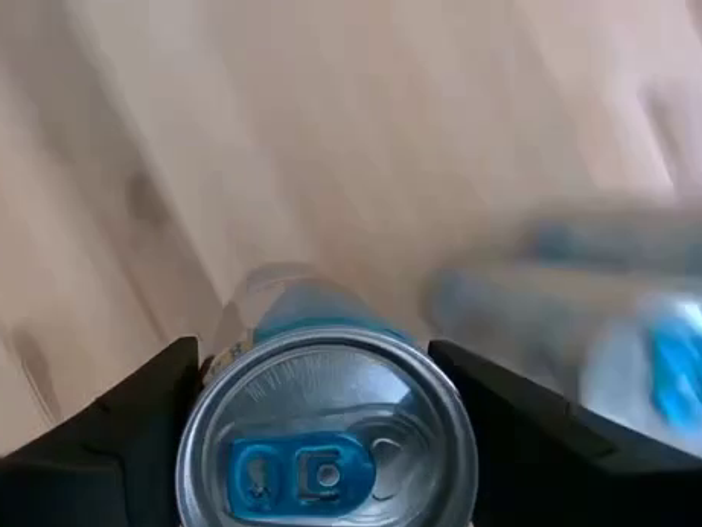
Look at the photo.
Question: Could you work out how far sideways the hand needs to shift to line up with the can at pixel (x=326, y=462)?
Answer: 0.3 centimetres to the left

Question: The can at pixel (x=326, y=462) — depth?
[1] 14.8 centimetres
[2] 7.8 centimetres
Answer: [2] 7.8 centimetres

